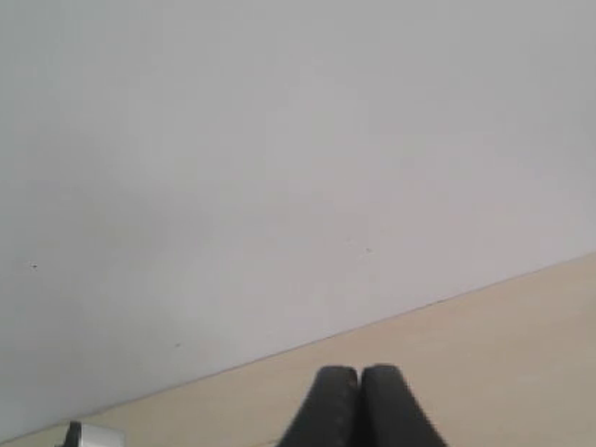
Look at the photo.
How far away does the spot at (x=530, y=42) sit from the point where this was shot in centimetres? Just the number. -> 62.0
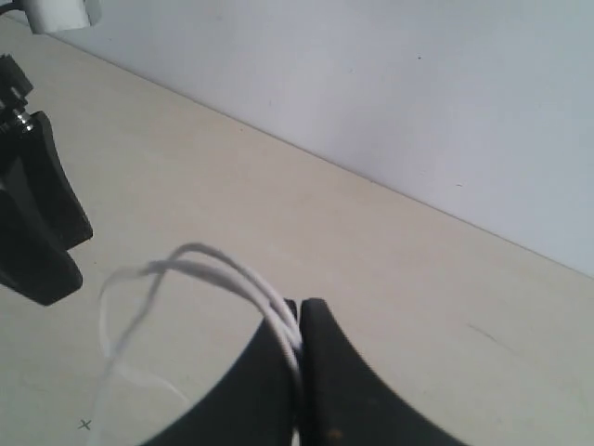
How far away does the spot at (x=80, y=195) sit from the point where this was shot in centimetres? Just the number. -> 48.6
